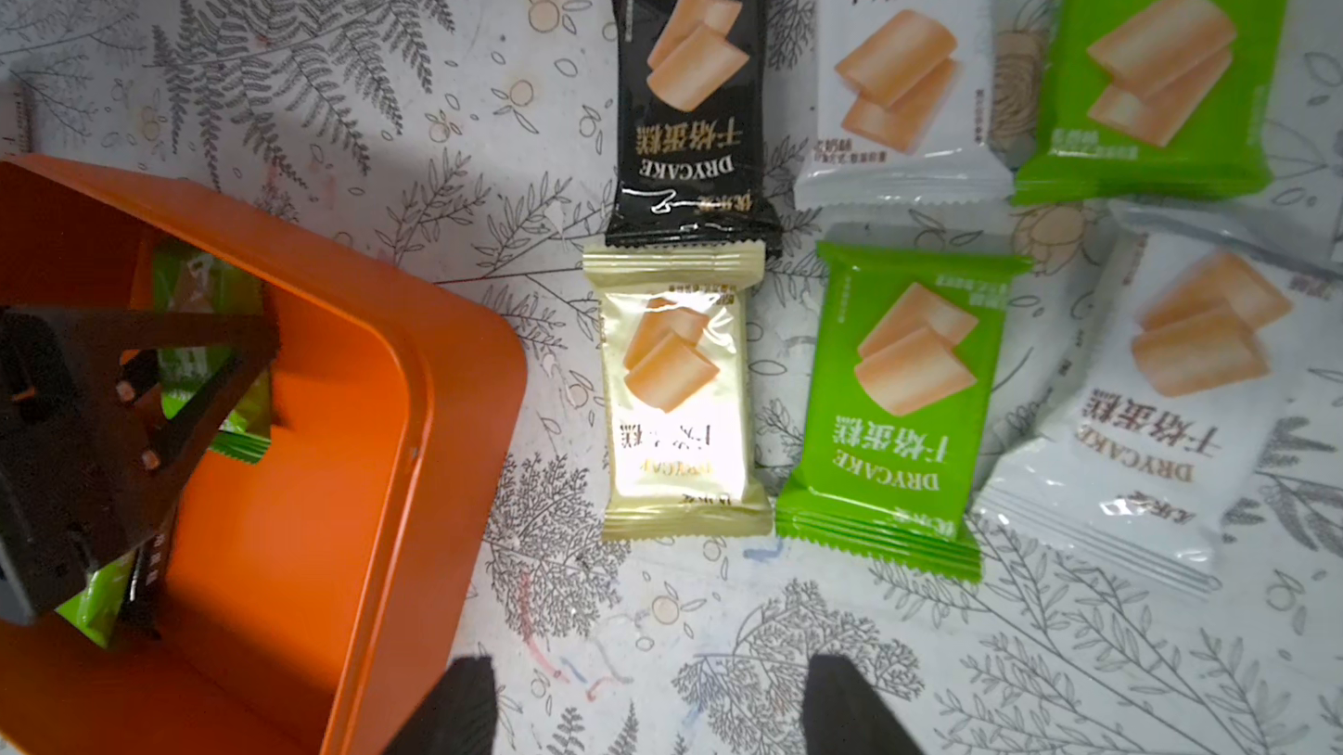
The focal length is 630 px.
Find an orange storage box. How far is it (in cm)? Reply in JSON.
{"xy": [215, 735], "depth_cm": 24.9}
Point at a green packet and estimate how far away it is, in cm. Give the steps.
Pixel: (876, 491)
Edges: (874, 555), (925, 253)
Size in the image = √((925 - 874)² + (555 - 253)²) = 306 px
True size ≈ 7.8 cm
Depth = focal length · true size / size in the image = 630 · 7.8 / 306 = 16.1 cm
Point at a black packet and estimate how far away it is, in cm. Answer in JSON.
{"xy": [691, 155], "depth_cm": 17.8}
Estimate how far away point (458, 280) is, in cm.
22.1
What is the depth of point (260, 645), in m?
0.256
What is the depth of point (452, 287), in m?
0.222
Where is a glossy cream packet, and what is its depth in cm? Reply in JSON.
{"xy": [667, 294], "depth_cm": 17.9}
